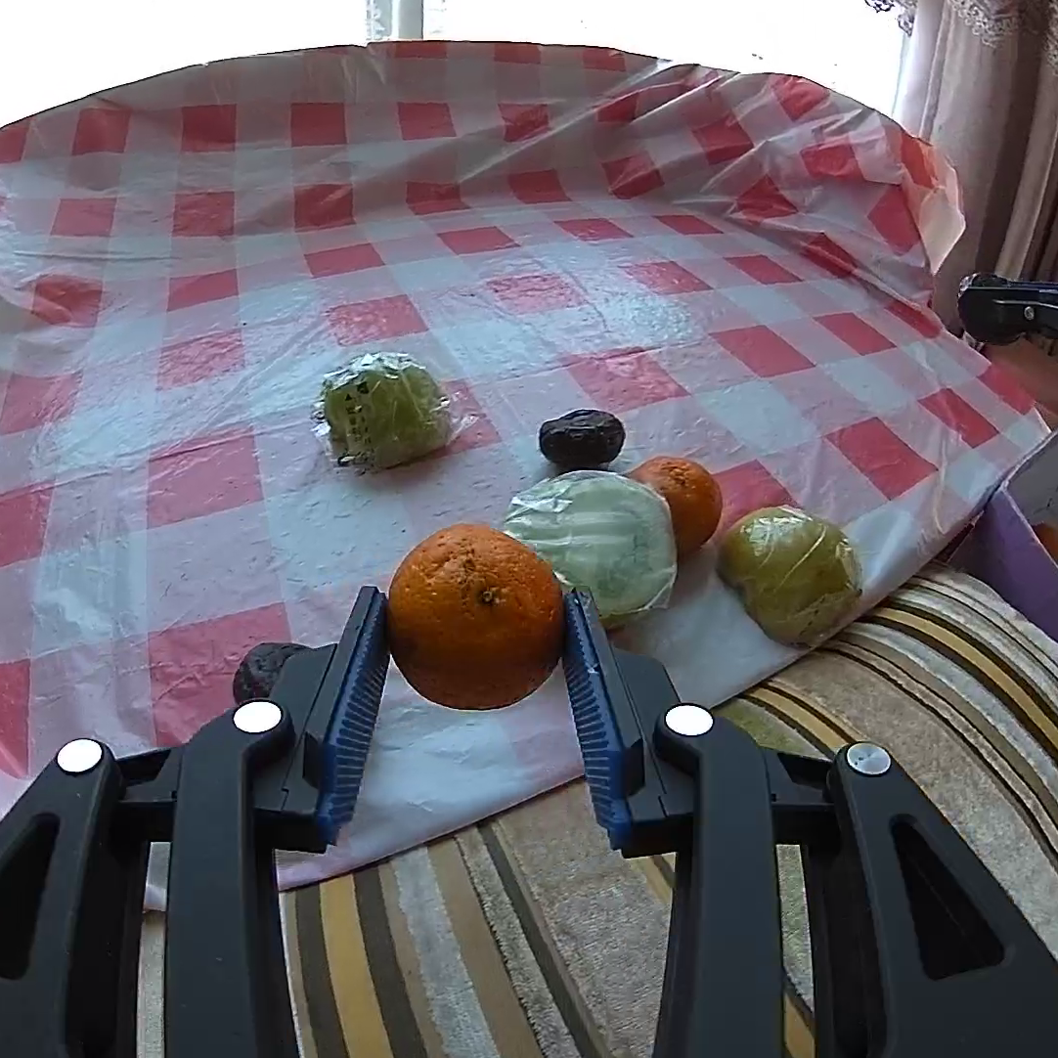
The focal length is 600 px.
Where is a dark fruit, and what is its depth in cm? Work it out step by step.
Pixel: (580, 440)
Edge pixels: (539, 445), (624, 436)
Apparent span = √((624 − 539)² + (445 − 436)²) = 85 px
Actual span ≈ 3.8 cm
Depth = focal length × actual span ÷ apparent span = 600 × 3.8 ÷ 85 = 26.8 cm
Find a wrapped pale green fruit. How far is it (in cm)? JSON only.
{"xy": [597, 545], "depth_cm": 19.8}
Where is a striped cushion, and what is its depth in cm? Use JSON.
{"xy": [659, 881], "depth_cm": 12.4}
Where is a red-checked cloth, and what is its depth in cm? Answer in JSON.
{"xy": [182, 357], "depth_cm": 34.3}
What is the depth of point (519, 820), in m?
0.154
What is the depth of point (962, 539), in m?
0.257
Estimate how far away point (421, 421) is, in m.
0.265
